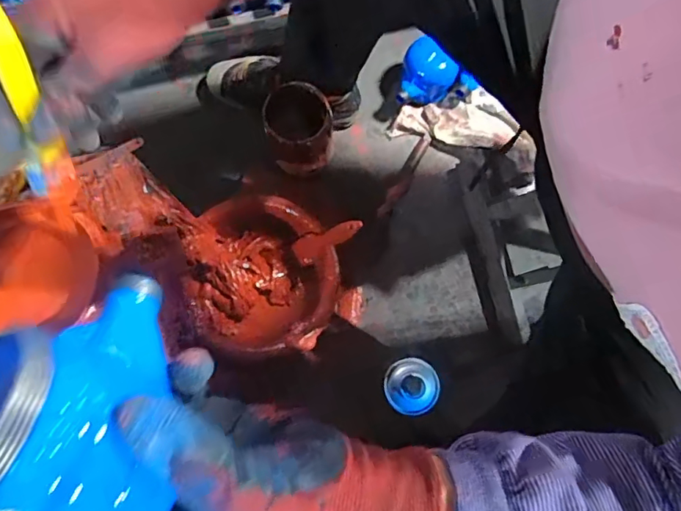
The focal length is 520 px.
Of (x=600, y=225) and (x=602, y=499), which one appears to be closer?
(x=602, y=499)

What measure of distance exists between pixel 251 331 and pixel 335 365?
0.449 feet

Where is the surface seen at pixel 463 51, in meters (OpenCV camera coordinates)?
(0.113, -0.188, 0.480)

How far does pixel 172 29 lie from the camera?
32.7 centimetres

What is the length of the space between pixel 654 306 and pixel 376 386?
1.738 feet

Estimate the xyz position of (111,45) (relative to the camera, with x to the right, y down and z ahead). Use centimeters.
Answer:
(-14.0, -12.8, 31.8)

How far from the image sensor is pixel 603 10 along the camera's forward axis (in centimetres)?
26.6

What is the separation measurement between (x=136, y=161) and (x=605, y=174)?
0.54m

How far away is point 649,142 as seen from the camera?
10.56 inches

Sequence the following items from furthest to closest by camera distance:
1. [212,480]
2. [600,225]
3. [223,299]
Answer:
[223,299] > [600,225] > [212,480]

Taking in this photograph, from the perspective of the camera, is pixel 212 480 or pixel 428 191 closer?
pixel 212 480

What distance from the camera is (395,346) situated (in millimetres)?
790

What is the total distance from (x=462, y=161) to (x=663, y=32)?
1.908 feet

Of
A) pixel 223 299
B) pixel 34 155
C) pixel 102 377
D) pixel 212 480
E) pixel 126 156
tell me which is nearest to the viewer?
pixel 212 480

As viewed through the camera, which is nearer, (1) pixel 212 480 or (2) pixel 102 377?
(1) pixel 212 480

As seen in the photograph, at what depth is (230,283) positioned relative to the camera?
2.368 ft

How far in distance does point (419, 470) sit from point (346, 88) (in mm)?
607

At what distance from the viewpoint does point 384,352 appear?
0.79 meters

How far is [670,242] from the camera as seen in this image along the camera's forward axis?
0.882 ft

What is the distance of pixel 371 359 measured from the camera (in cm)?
78.4

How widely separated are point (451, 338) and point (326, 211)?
27.0 cm

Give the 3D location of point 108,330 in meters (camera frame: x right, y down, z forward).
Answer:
(-0.104, 0.034, 0.234)

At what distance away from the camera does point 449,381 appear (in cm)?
76.8
